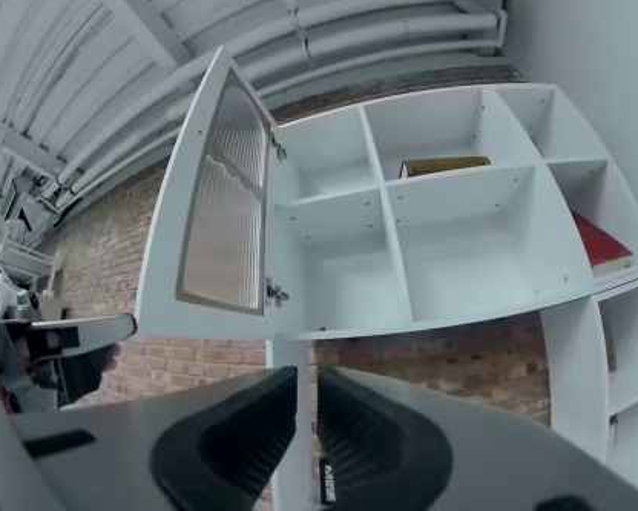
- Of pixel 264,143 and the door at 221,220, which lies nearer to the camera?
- the door at 221,220
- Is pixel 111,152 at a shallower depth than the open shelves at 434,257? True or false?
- false
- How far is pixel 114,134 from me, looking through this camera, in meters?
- 1.166 meters
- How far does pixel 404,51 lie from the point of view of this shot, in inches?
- 37.0 inches
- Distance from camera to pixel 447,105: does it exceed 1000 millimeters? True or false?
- false
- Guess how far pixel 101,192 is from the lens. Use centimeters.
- 171.8 centimeters
